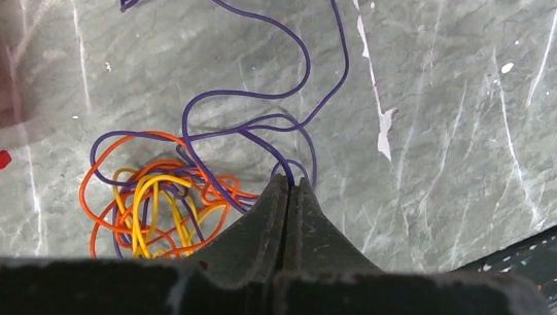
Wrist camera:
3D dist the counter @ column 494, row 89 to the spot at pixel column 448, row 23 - 0.05 m.
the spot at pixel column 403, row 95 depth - 0.25 m.
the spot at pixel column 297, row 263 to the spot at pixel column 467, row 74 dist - 0.21 m.
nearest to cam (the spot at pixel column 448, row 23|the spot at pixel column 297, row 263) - The spot at pixel column 297, row 263.
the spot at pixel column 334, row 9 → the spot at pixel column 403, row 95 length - 0.06 m.
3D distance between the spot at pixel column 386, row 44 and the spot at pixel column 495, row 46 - 0.07 m.
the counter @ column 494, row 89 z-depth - 0.26 m.
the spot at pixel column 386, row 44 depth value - 0.23 m.
